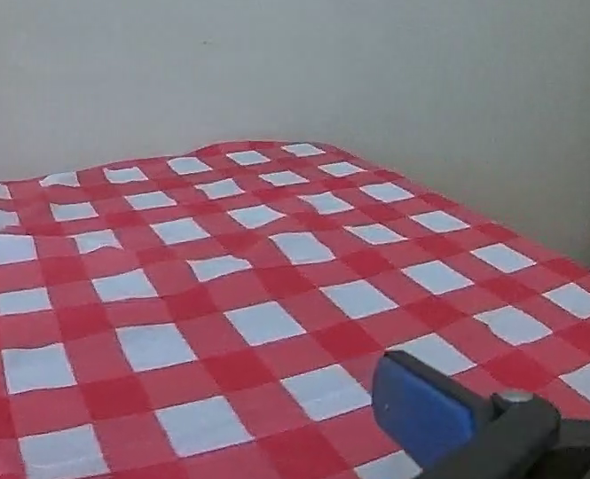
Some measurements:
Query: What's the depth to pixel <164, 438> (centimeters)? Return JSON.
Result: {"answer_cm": 24.4}
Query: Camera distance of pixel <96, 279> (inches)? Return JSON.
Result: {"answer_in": 14.1}
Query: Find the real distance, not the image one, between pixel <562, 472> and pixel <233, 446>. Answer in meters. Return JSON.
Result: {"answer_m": 0.174}
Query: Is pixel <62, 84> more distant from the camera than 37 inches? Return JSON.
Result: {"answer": false}
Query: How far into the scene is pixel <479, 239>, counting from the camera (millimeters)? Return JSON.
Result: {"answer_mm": 427}
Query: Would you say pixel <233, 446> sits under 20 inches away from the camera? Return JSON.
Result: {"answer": true}
